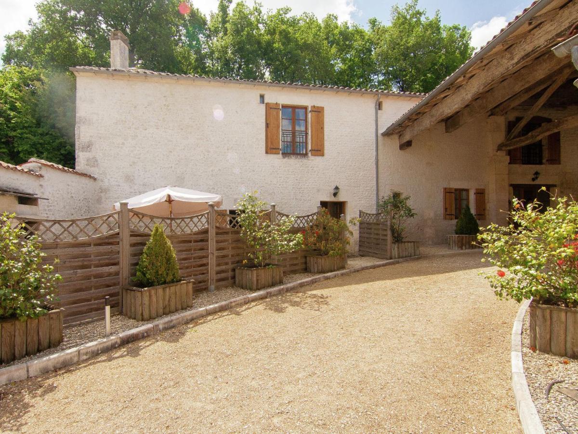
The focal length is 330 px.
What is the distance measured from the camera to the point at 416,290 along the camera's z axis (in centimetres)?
584

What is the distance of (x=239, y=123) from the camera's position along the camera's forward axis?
1012cm

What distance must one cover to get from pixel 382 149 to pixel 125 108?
8.07 meters

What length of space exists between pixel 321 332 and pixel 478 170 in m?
11.5

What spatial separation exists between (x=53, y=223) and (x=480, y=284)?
6.65 meters

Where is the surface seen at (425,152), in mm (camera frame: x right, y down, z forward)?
(4926, -2337, 12000)

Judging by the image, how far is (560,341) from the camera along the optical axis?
2.99m

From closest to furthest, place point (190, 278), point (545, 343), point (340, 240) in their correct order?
point (545, 343) → point (190, 278) → point (340, 240)

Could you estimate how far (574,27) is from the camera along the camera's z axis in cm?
473

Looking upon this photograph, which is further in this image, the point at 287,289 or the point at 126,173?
the point at 126,173

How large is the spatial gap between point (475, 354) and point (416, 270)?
4.46m

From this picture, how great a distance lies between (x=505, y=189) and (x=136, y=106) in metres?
12.9

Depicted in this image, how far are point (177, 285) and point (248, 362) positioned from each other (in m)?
1.91

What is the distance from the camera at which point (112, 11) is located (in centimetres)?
1656

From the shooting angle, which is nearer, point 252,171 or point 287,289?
point 287,289

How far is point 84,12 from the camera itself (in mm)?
16781

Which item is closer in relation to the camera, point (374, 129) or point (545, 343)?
point (545, 343)

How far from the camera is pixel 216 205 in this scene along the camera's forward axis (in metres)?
7.89

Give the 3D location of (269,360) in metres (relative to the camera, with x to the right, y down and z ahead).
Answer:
(-0.19, 1.40, 3.26)

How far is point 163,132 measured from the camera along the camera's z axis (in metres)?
9.57

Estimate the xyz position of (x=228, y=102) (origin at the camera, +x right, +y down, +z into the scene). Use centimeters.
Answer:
(-183, -346, 1005)

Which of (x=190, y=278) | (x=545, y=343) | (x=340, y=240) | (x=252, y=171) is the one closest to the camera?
(x=545, y=343)

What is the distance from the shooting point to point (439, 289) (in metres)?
5.80
